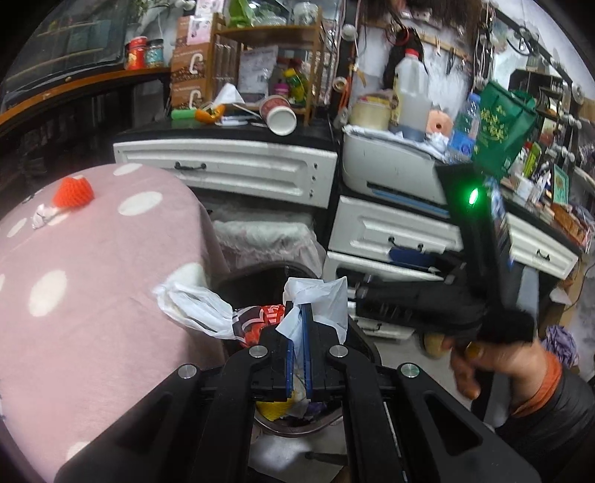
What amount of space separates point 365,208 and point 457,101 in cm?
70.2

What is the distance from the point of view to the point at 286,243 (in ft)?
2.098

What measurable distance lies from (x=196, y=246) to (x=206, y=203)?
66.3 centimetres

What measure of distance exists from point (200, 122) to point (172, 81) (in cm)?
36.6

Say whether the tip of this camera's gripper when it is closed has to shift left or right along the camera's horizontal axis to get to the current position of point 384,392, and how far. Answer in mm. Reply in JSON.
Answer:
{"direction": "right", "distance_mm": 30}

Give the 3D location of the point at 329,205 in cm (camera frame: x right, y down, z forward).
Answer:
(8.4, -12.0, 60.4)

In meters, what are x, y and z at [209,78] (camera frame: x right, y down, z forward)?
(-0.325, -0.628, 0.619)

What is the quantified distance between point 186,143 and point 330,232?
1.588 feet

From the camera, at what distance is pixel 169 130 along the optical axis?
53.1cm

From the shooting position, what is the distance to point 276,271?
17.65 inches

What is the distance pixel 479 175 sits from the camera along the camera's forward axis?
89 millimetres

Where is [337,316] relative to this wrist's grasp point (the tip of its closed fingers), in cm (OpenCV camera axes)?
(2.4, 0.6, 0.5)

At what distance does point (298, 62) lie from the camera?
0.754 meters

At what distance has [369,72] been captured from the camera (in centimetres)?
64.8

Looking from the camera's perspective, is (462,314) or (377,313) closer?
(462,314)

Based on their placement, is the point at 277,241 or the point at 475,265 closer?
the point at 475,265

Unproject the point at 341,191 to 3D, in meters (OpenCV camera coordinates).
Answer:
(0.112, -0.149, 0.567)

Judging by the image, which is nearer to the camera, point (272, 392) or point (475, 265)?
point (272, 392)

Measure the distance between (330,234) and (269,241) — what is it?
17.3 centimetres

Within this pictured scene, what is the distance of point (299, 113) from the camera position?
0.618 m

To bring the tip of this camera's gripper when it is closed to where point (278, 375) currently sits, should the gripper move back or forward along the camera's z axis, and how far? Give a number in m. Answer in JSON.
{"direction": "back", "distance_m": 0.061}

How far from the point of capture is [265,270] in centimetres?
43.6

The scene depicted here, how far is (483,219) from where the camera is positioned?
0.092 m

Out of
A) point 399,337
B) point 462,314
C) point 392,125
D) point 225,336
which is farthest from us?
point 399,337

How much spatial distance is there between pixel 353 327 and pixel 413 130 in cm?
46.1

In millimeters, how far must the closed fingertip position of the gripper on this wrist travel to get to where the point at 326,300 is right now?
18

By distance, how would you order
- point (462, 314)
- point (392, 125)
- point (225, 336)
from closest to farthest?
point (462, 314), point (225, 336), point (392, 125)
